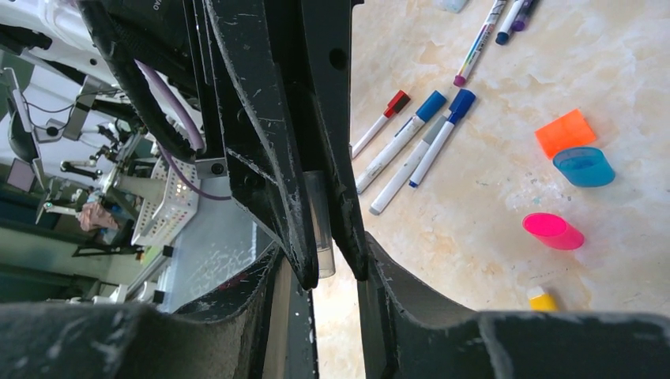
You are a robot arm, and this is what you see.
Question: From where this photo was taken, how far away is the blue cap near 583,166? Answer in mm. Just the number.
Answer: 207

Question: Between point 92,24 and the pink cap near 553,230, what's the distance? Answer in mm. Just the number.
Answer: 244

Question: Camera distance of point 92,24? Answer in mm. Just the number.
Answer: 109

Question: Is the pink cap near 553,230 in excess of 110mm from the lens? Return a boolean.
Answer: true

